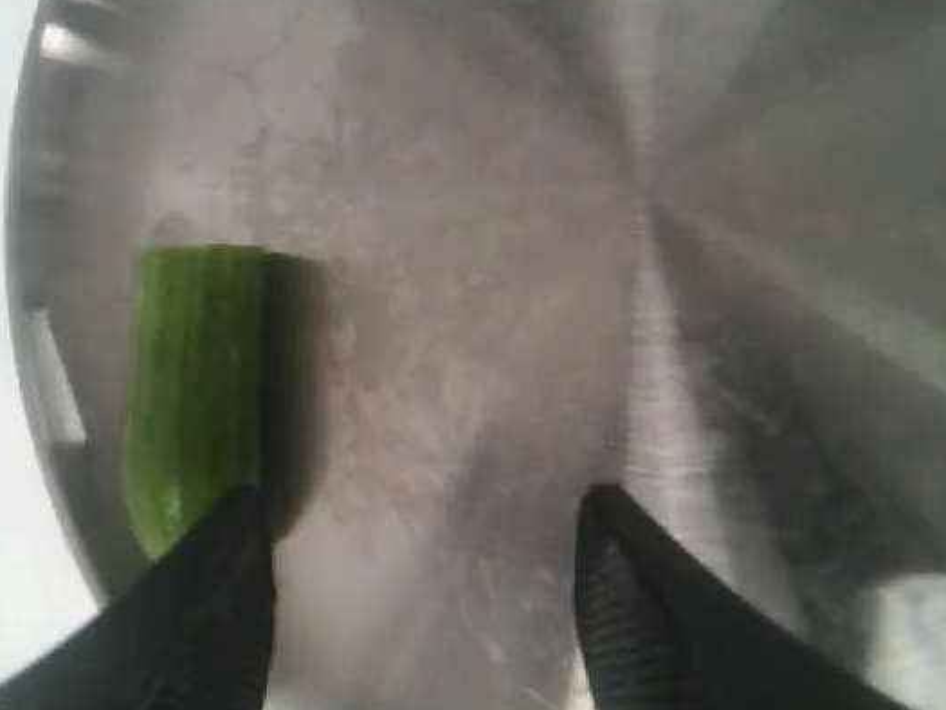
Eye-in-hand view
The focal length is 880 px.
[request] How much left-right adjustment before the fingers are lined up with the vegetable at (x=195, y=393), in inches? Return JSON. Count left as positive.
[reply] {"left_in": 1.6}
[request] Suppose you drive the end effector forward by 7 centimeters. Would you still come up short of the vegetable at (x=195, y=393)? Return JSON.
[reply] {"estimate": false}
